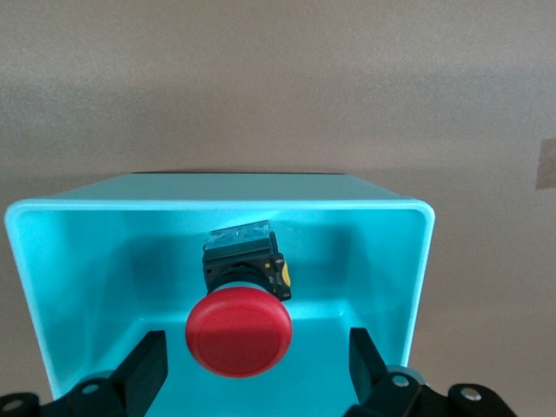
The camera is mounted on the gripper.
- Which sits closer to the camera, the red button located at x=239, y=330 or point x=250, y=73, in this frame? Tell me briefly.
- The nearer one is the red button located at x=239, y=330.
- Tell me how far it is between the cyan bin located at x=418, y=261 and the red button located at x=239, y=330. Tell me briefly.
- ~7 cm
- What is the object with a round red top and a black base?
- A push button
- Which is at less depth: point x=34, y=347 or point x=46, y=128? Tell me briefly.
- Point x=46, y=128 is the nearer one.
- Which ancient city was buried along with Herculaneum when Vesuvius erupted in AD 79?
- Pompeii
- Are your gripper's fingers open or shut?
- Open
- Tell me if the cyan bin located at x=418, y=261 is beyond 5.4 cm from the camera.
- Yes
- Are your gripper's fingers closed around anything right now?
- No
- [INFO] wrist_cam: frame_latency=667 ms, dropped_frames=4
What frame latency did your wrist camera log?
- 667 ms
